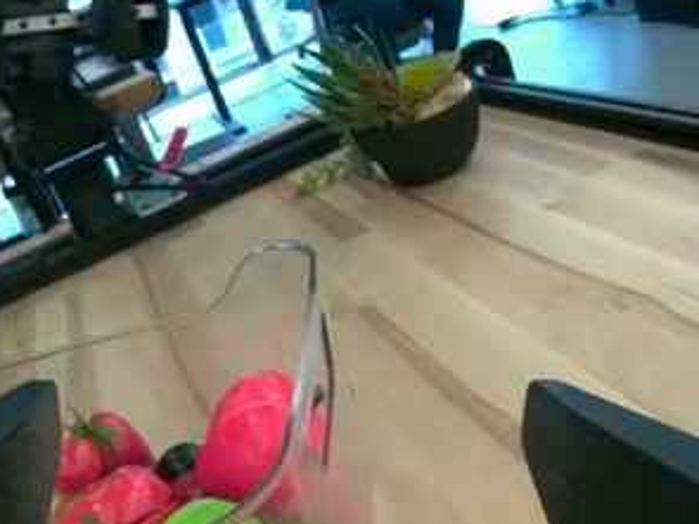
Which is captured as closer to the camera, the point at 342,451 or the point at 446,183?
the point at 342,451

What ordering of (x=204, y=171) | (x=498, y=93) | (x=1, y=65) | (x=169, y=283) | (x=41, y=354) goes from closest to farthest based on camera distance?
(x=1, y=65) < (x=41, y=354) < (x=169, y=283) < (x=498, y=93) < (x=204, y=171)

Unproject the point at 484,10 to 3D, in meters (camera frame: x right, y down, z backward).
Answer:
(0.692, -1.318, -4.234)

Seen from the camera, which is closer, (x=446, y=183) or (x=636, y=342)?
(x=636, y=342)

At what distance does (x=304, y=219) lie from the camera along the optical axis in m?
0.63

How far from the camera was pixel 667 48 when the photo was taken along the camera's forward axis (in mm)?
3319

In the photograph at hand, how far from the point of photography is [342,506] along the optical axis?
0.31 meters

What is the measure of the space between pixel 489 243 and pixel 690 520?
0.42 m

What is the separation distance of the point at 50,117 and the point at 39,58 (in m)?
0.14

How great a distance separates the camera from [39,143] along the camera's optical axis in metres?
0.64

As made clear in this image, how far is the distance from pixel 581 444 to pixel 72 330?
1.774 ft

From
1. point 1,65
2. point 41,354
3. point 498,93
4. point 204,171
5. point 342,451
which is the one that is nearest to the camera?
point 342,451

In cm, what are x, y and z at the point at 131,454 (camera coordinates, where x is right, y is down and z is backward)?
(-10.2, 9.0, -35.0)

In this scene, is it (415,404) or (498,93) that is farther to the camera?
(498,93)

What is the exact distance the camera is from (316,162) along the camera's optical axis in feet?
2.48

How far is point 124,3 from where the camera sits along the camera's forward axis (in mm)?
519

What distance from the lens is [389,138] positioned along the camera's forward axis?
0.59 metres

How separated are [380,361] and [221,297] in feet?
0.56

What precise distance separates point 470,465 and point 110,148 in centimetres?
48.3

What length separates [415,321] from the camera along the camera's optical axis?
0.45 meters

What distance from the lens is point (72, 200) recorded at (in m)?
0.69

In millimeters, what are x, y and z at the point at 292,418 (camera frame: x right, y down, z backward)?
(-17, 45, -222)

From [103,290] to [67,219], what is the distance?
0.15 m
